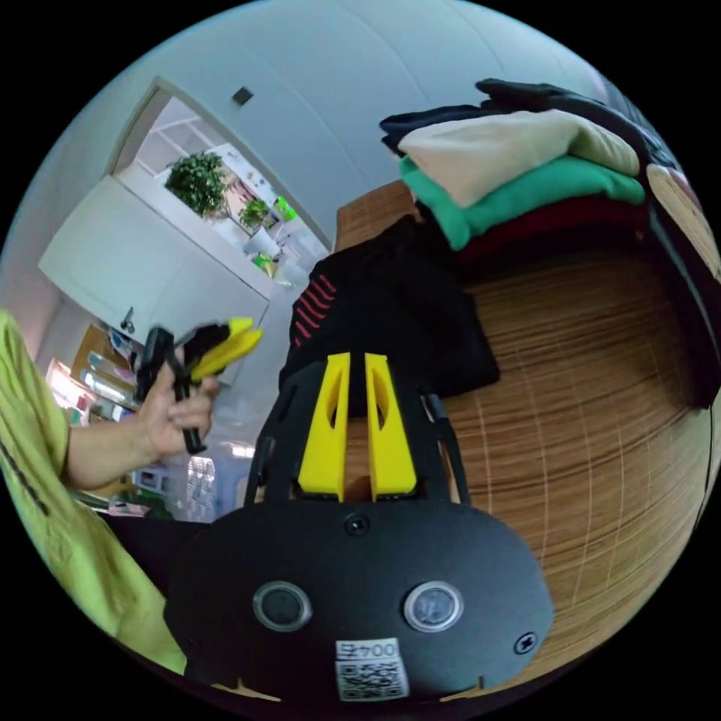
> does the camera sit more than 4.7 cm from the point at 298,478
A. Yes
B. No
A.
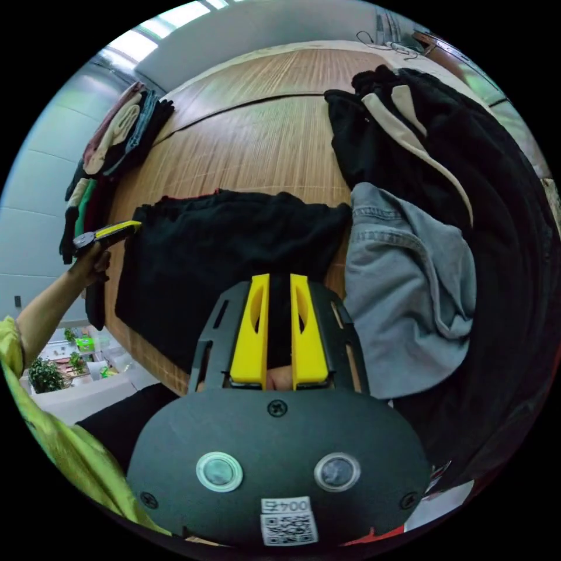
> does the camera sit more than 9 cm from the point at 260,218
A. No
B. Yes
B.
